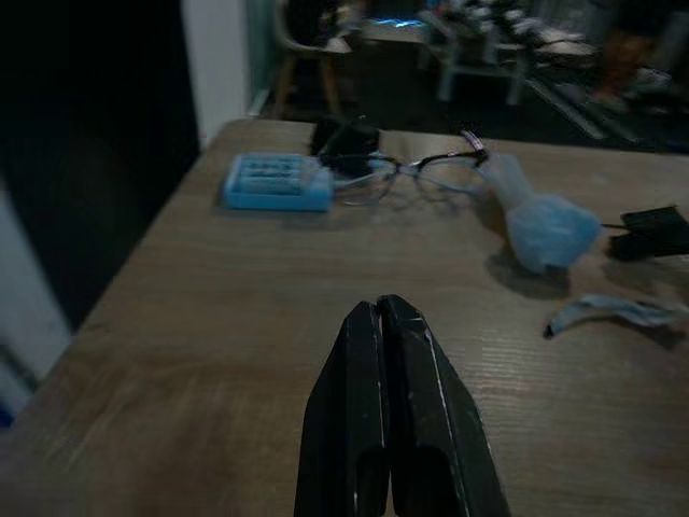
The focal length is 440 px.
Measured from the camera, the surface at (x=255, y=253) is 304 millimetres away.
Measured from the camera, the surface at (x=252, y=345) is 239 millimetres away.
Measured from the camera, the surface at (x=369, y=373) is 77 millimetres away.
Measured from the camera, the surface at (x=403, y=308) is 93 millimetres away.
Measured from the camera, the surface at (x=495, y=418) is 211 millimetres away.
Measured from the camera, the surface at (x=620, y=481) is 190 millimetres away.
